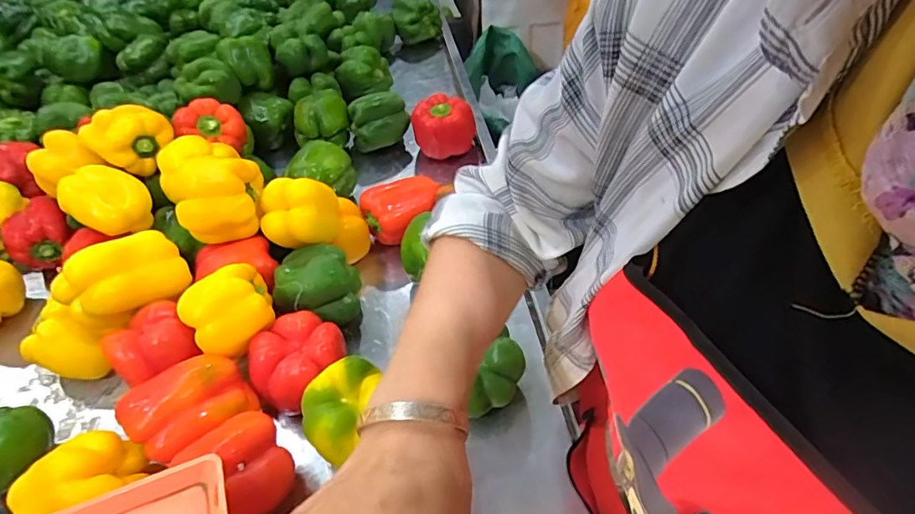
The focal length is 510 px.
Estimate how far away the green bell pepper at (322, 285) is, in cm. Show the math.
Endpoints: (274, 285), (361, 285)
Physical span: about 10.3 cm
Span in the image = 361 - 274 = 87 px
Distance from the camera = focal length * physical span / span in the image = 510 * 10.3 / 87 = 60.4 cm
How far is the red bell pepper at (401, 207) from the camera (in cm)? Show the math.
Endpoints: (358, 199), (437, 199)
Physical span: about 10.6 cm
Span in the image = 437 - 358 = 79 px
Distance from the camera = focal length * physical span / span in the image = 510 * 10.6 / 79 = 68.4 cm
